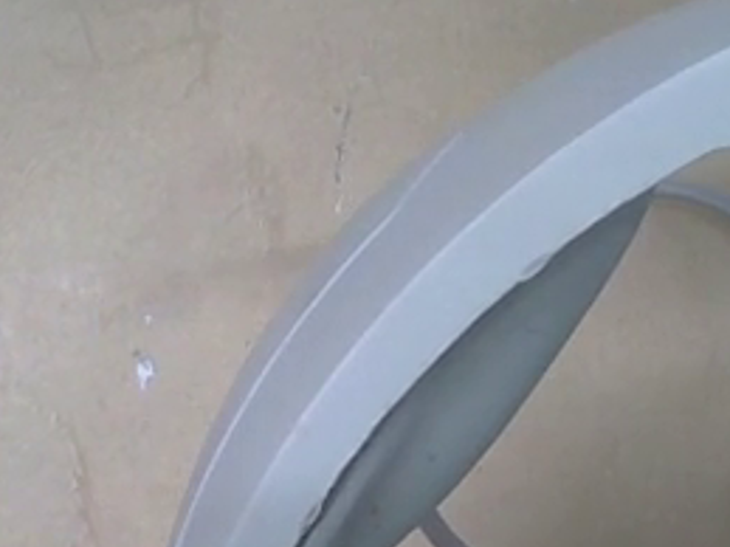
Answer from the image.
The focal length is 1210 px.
Which is the far one, the surface at <489, 492> or the surface at <297, 446>? Use a full sentence.
Of the surface at <489, 492> and the surface at <297, 446>, the more distant from the viewpoint is the surface at <489, 492>.

Estimate depth: the surface at <178, 441>. Give it in m. Roughly is fine. Use a full sentence.
In this image, the depth of the surface at <178, 441> is roughly 0.30 m.

Please determine whether the surface at <601, 418> is closer to the camera than the surface at <508, 164>. Reply YES or NO.
NO

is the camera less than 0.08 m away from the surface at <235, 469>
Reply YES or NO.
NO

How far from the surface at <297, 446> is the surface at <508, 164> (m)? Roughly is fine. Use a full sentence.
distance from the surface at <508, 164> to the surface at <297, 446> is roughly 0.03 m

